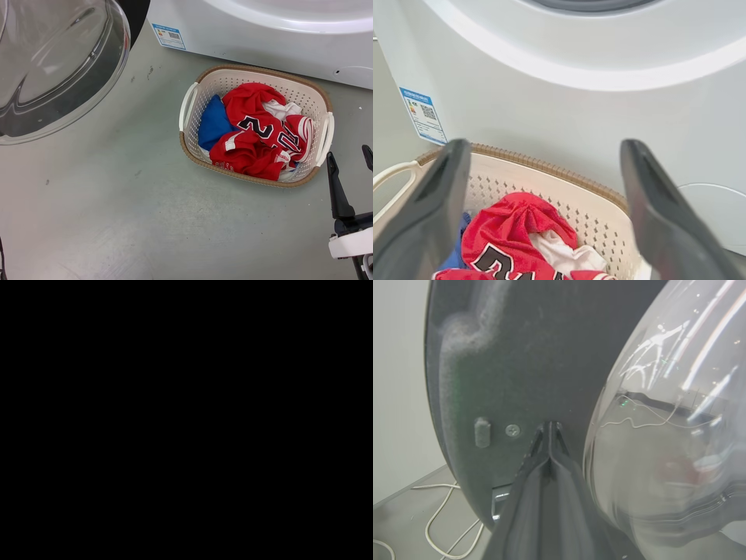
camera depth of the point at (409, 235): 8 cm
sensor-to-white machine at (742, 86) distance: 34 cm
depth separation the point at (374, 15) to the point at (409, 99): 10 cm
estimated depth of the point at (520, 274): 41 cm
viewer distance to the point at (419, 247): 8 cm
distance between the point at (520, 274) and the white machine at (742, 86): 29 cm
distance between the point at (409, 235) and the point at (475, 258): 40 cm
